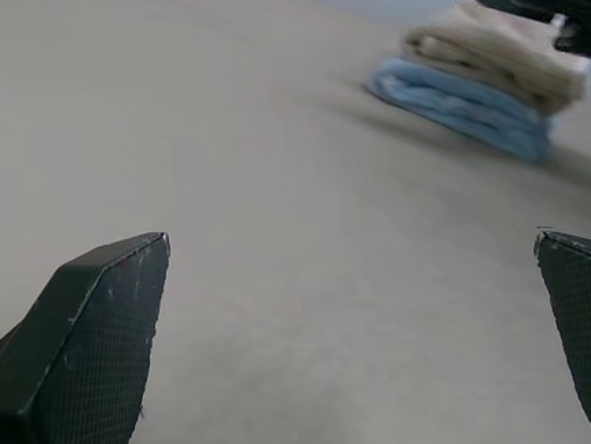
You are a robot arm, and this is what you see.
So how far is the light blue folded towel at (454, 107) from the spot at (452, 366)?
(A) 572 millimeters (B) 272 millimeters
=> B
Depth of the light blue folded towel at (454, 107) from the viewer?
(A) 433 millimeters (B) 298 millimeters
=> A
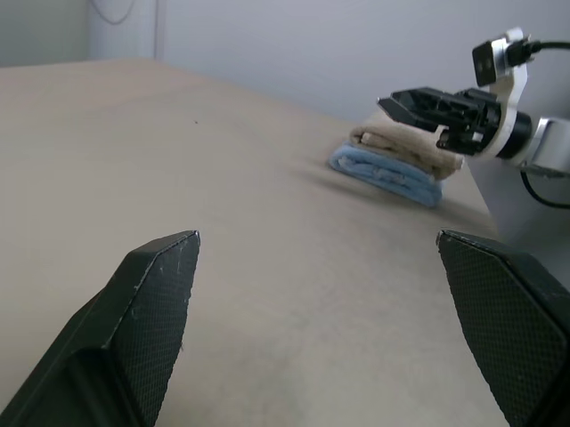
So how far is the light blue folded towel at (383, 173) from the spot at (259, 342)?
(A) 316 millimeters (B) 482 millimeters
=> A
Depth of the light blue folded towel at (383, 173) from the viewer?
(A) 1946 millimeters (B) 943 millimeters (C) 457 millimeters (D) 4016 millimeters
=> C
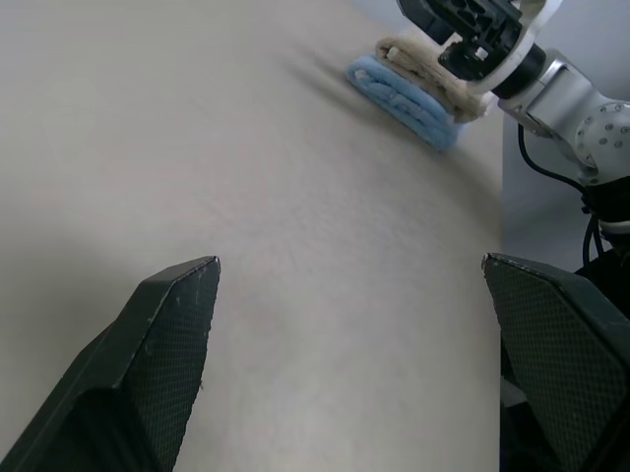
So how far is the beige towel at (418, 55) from the light blue folded towel at (404, 98)?
(A) 25 millimeters (B) 82 millimeters (C) 46 millimeters
=> C
Depth of the beige towel at (418, 55) from the viewer?
(A) 2435 millimeters (B) 743 millimeters (C) 411 millimeters (D) 1345 millimeters
=> C
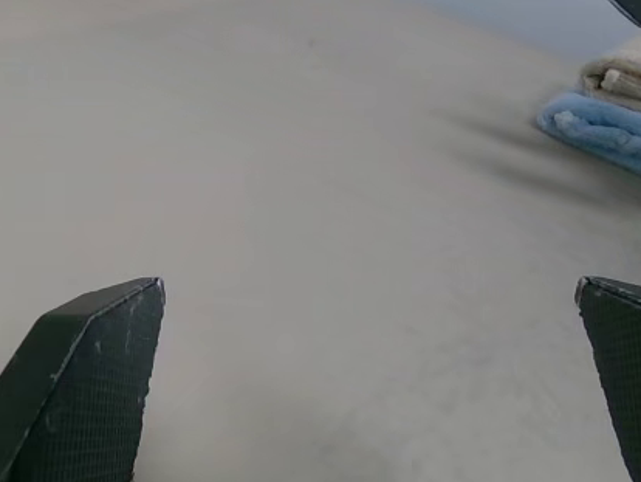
So how far is the spot at (336, 400) from the spot at (96, 382)?
(A) 509 millimeters (B) 137 millimeters (C) 71 millimeters (D) 263 millimeters
=> B
Depth of the spot at (96, 382) from the viewer?
(A) 46 millimeters (B) 74 millimeters
=> B
